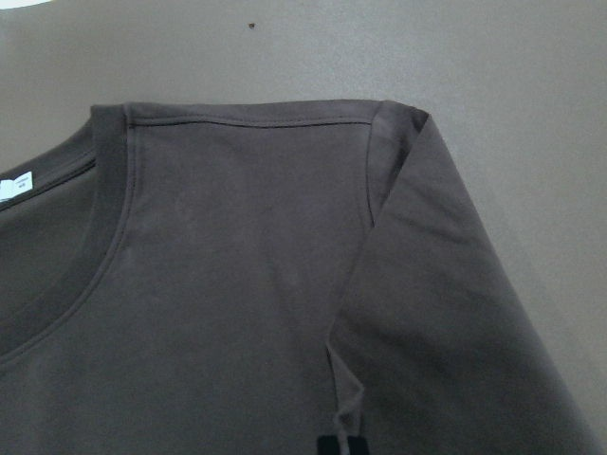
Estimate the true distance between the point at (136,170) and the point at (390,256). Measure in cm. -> 13.9 cm.
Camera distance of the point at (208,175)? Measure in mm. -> 225 mm.
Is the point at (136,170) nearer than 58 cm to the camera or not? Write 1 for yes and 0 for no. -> 1
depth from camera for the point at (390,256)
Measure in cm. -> 19.9 cm.
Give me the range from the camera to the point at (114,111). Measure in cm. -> 24.2 cm.
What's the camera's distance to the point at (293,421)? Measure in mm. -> 184 mm.
